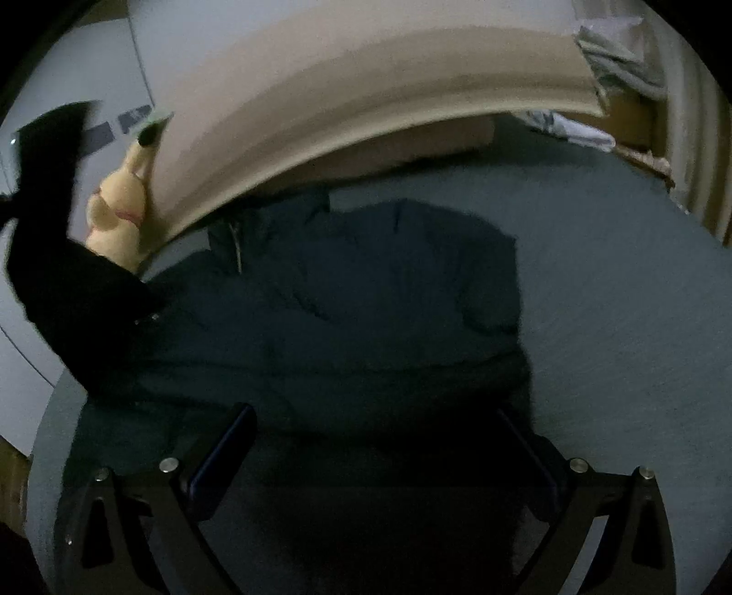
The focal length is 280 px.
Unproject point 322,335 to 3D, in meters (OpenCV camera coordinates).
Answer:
(-0.035, 0.010, 0.204)

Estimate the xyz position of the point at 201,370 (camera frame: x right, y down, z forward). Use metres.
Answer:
(-0.144, 0.043, 0.208)

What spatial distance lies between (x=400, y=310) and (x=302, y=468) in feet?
0.40

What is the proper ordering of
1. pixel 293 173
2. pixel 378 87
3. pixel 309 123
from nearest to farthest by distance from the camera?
pixel 378 87 < pixel 309 123 < pixel 293 173

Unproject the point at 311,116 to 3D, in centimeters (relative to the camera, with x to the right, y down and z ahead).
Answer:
(-9.0, -31.5, 34.3)

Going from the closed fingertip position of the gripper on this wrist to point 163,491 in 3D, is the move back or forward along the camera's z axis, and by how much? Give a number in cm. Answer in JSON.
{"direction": "back", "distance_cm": 7.7}

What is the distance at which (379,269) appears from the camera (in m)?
0.23

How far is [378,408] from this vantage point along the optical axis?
0.15 m

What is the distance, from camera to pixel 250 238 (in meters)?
0.31

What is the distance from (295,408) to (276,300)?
11.2 cm

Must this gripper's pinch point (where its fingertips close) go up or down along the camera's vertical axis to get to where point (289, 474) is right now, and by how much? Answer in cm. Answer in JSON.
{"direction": "down", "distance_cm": 5.1}

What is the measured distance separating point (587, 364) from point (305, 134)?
46.5 cm

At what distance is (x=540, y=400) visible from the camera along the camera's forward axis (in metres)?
0.15

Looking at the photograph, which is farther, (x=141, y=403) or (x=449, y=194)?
(x=449, y=194)

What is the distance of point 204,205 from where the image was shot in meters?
0.47

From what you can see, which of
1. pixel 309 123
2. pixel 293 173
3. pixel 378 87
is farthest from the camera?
pixel 293 173

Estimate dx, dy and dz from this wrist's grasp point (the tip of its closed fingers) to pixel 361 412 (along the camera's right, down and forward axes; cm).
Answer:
(-0.6, 1.6, 2.6)

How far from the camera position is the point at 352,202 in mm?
385

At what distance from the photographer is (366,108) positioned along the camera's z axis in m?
0.33

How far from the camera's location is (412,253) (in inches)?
8.49

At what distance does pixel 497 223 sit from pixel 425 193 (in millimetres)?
125

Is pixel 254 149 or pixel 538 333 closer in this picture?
pixel 538 333

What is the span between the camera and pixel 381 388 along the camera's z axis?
0.533 feet

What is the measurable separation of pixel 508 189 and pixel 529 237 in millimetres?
128

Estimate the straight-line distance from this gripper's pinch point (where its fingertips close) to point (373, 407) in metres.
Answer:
0.03

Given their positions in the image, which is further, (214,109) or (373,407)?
(214,109)

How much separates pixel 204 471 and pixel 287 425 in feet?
0.32
